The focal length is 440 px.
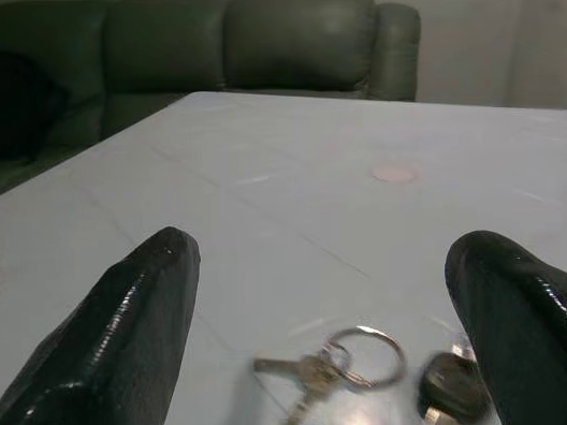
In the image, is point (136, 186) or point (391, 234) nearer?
point (391, 234)

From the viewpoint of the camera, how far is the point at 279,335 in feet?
0.82

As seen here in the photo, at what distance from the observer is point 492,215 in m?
0.39

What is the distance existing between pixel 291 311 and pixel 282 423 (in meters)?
0.08

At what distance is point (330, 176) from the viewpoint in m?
0.47

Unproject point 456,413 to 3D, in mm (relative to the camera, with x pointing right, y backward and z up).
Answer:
(79, -195, -92)

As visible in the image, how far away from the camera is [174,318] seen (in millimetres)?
82

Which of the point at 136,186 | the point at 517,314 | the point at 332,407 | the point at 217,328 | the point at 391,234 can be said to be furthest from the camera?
the point at 136,186

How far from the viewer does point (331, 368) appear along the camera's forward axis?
228 millimetres

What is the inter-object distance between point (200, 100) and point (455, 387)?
0.79 m

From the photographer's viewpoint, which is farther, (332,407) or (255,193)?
(255,193)

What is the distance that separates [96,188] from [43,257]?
13.3cm

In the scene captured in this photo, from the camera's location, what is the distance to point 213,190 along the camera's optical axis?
0.44 m

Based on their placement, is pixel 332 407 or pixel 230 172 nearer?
pixel 332 407

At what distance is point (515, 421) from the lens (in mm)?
75

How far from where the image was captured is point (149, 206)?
1.341 ft

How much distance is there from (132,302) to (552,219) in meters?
0.41

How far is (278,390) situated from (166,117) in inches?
26.64

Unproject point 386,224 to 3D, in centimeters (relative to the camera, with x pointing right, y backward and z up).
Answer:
(8.7, -37.3, -1.1)

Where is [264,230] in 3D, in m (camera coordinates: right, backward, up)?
(-0.016, -0.367, -0.015)

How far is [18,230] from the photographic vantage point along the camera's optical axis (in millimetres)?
369

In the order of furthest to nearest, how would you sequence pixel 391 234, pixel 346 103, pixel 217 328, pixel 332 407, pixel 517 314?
pixel 346 103 > pixel 391 234 > pixel 217 328 > pixel 332 407 > pixel 517 314

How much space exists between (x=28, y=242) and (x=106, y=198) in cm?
9.1
